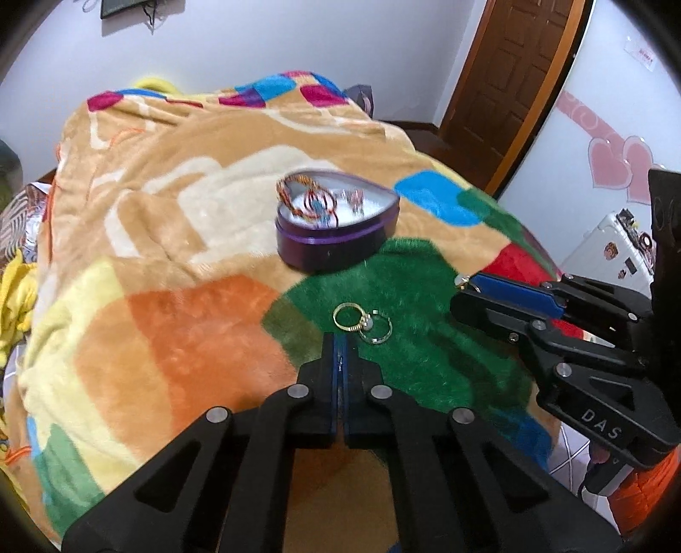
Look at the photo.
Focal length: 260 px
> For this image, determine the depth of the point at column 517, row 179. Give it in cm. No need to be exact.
Approximately 96 centimetres.
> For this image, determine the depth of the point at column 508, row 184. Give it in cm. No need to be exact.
Approximately 101 centimetres.
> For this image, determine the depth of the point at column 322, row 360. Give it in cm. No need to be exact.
Approximately 10 centimetres.
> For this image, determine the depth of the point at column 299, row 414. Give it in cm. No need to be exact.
Approximately 7 centimetres.
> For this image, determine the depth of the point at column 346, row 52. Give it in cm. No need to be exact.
Approximately 111 centimetres.
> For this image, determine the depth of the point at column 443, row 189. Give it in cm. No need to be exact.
Approximately 29 centimetres.
